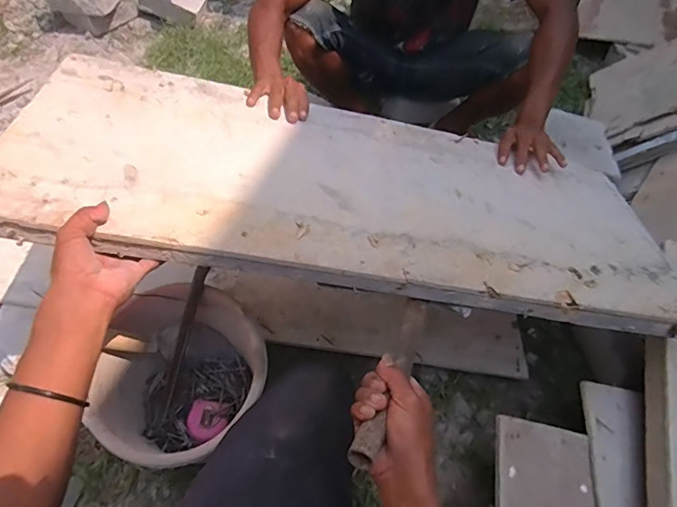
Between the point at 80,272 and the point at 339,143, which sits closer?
the point at 80,272

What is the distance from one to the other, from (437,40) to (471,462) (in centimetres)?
93.4

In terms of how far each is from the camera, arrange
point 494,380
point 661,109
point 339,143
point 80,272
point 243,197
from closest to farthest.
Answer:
point 80,272 < point 243,197 < point 339,143 < point 494,380 < point 661,109

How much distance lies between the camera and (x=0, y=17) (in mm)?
1778

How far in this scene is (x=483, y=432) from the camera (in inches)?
33.41

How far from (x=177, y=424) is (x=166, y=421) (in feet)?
0.067

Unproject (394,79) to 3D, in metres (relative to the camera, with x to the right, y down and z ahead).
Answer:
(0.148, -0.455, 1.254)

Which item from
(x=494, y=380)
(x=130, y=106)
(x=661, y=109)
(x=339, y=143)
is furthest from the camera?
(x=661, y=109)

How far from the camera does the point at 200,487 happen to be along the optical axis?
552 mm

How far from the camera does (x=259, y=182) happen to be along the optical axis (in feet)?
1.987

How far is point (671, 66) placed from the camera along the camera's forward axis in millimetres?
1326

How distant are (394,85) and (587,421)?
91.2 cm

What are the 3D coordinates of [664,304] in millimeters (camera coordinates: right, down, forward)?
(446, 70, 656)

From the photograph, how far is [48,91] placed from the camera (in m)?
0.630

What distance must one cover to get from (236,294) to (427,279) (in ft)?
1.650

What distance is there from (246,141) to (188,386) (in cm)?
44.9

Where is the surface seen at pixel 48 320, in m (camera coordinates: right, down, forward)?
(-0.250, 0.058, 0.414)

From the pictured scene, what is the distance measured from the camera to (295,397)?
61.9 cm

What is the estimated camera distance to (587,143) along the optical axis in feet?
4.115

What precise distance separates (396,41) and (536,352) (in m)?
0.792

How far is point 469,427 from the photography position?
0.856 meters

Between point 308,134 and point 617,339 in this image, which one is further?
point 617,339

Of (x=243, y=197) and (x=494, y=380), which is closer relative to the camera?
(x=243, y=197)
